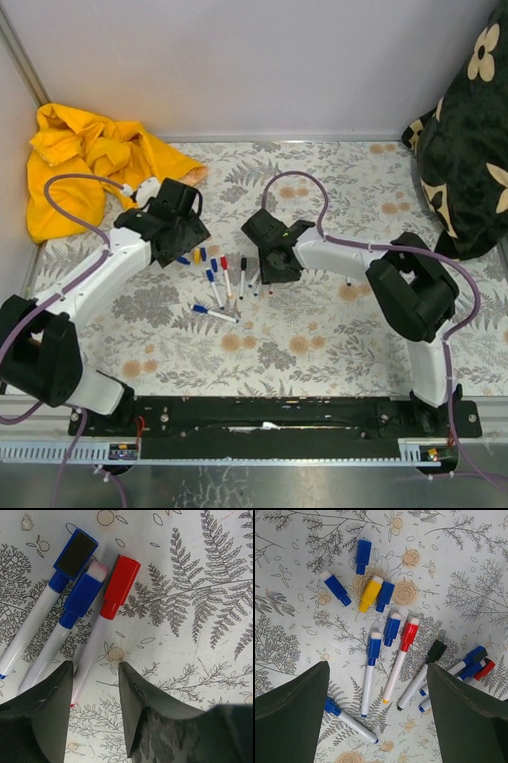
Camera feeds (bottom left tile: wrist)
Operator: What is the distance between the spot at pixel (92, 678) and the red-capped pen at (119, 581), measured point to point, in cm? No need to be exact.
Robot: Roughly 7 cm.
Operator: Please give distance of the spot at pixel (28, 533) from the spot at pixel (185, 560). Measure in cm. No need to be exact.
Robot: About 9 cm apart.
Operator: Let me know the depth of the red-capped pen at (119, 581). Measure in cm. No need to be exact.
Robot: I'd say 12 cm.
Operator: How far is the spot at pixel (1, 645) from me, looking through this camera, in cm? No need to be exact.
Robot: Estimated at 14 cm.
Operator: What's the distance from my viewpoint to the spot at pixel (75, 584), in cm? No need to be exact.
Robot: I'd estimate 12 cm.
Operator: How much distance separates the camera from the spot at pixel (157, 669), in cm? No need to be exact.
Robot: Its depth is about 16 cm.
